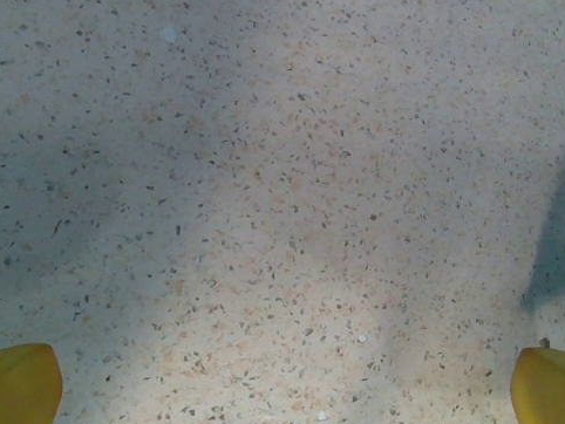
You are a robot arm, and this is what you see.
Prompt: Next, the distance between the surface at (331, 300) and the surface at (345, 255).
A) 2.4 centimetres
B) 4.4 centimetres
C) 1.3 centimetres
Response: A) 2.4 centimetres

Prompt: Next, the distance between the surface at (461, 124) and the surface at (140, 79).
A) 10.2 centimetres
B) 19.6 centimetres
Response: B) 19.6 centimetres

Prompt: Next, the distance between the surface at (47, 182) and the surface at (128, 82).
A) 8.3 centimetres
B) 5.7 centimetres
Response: B) 5.7 centimetres

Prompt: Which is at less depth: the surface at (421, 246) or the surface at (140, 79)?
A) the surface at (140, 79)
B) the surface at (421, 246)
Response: A) the surface at (140, 79)

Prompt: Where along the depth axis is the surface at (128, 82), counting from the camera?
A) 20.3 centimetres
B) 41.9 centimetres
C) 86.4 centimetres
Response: A) 20.3 centimetres

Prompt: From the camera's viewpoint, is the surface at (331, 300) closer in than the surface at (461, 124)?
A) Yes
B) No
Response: A) Yes

